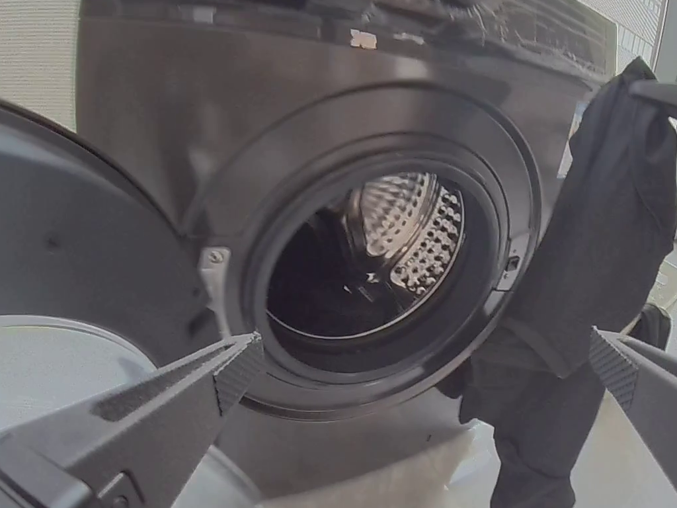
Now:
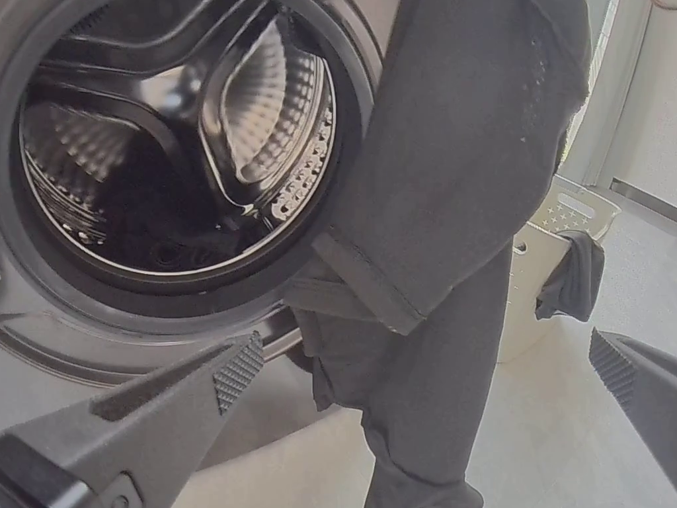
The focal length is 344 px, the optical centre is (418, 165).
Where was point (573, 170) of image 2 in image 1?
hidden
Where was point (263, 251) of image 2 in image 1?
[408, 319]
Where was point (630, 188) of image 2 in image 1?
out of view
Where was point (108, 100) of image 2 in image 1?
hidden
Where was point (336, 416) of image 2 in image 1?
[439, 447]
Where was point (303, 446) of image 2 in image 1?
[407, 470]
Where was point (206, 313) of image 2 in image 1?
[369, 367]
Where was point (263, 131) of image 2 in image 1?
[389, 216]
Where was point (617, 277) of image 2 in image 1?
out of view
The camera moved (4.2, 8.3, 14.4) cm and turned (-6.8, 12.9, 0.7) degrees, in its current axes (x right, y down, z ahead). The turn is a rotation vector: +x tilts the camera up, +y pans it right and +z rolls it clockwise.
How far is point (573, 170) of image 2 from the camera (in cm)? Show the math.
Match in image 1: hidden, so can't triangulate
Depth ≈ 200.8 cm
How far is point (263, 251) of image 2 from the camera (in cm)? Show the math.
Match in image 1: (408, 319)
Lens distortion: too large to triangulate
Depth ≈ 36.4 cm
